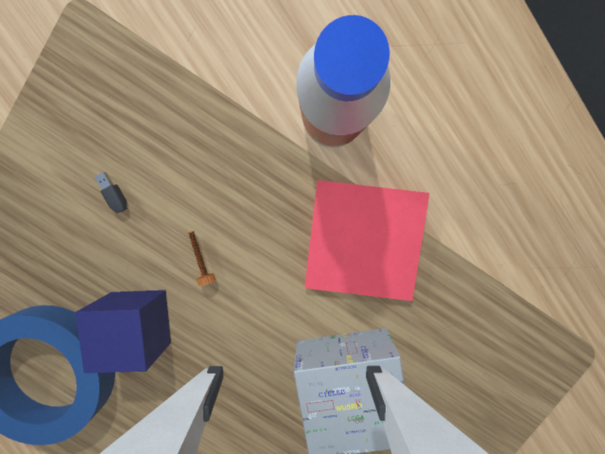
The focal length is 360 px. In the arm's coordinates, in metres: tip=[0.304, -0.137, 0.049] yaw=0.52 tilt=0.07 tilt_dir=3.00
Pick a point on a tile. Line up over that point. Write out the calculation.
Tile: pixel (366, 239)
Where the gripper would land: (303, 291)
Offset right in the image ~ 0.050 m
Offset up in the image ~ 0.046 m
Image right, in the arm's axes = (cos(yaw), sin(yaw)) = (cos(0.52), sin(0.52)) = (0.868, 0.497)
Image up, in the arm's axes = (-sin(yaw), cos(yaw)) = (-0.497, 0.868)
Move = offset right * image right + offset up * image up = 0.050 * (0.868, 0.497) + 0.046 * (-0.497, 0.868) = (0.021, 0.065) m
Target = tip + move = (0.304, -0.137) + (0.021, 0.065) = (0.325, -0.072) m
Distance to move = sqrt(0.021**2 + 0.065**2) = 0.068 m
Lined up before moving (within 0.02 m)? 0.068 >= 0.02, so no
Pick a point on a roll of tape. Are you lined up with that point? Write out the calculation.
Roll of tape: pixel (30, 412)
Where the gripper would land: (303, 291)
Offset right in the image ~ -0.235 m
Offset up in the image ~ -0.110 m
Image right, in the arm's axes = (cos(yaw), sin(yaw)) = (cos(0.52), sin(0.52)) = (0.868, 0.497)
Image up, in the arm's axes = (-sin(yaw), cos(yaw)) = (-0.497, 0.868)
Move = offset right * image right + offset up * image up = -0.235 * (0.868, 0.497) + (-0.110) * (-0.497, 0.868) = (-0.149, -0.212) m
Target = tip + move = (0.304, -0.137) + (-0.149, -0.212) = (0.155, -0.349) m
Distance to move = sqrt((-0.149)**2 + (-0.212)**2) = 0.259 m
Lined up (within 0.02 m)? 0.259 >= 0.02, so no
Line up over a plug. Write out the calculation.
Plug: pixel (112, 193)
Where the gripper would land: (303, 291)
Offset right in the image ~ -0.152 m
Offset up in the image ~ 0.080 m
Image right, in the arm's axes = (cos(yaw), sin(yaw)) = (cos(0.52), sin(0.52)) = (0.868, 0.497)
Image up, in the arm's axes = (-sin(yaw), cos(yaw)) = (-0.497, 0.868)
Move = offset right * image right + offset up * image up = -0.152 * (0.868, 0.497) + 0.080 * (-0.497, 0.868) = (-0.172, -0.006) m
Target = tip + move = (0.304, -0.137) + (-0.172, -0.006) = (0.132, -0.143) m
Distance to move = sqrt((-0.172)**2 + (-0.006)**2) = 0.172 m
Lined up before moving (within 0.02 m)? 0.172 >= 0.02, so no
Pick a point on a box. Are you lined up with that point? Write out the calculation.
Box: pixel (343, 391)
Where the gripper would land: (303, 291)
Offset right in the image ~ 0.032 m
Offset up in the image ~ -0.057 m
Image right, in the arm's axes = (cos(yaw), sin(yaw)) = (cos(0.52), sin(0.52)) = (0.868, 0.497)
Image up, in the arm's axes = (-sin(yaw), cos(yaw)) = (-0.497, 0.868)
Move = offset right * image right + offset up * image up = 0.032 * (0.868, 0.497) + (-0.057) * (-0.497, 0.868) = (0.056, -0.034) m
Target = tip + move = (0.304, -0.137) + (0.056, -0.034) = (0.360, -0.171) m
Distance to move = sqrt(0.056**2 + (-0.034)**2) = 0.066 m
Lined up (within 0.02 m)? 0.066 >= 0.02, so no
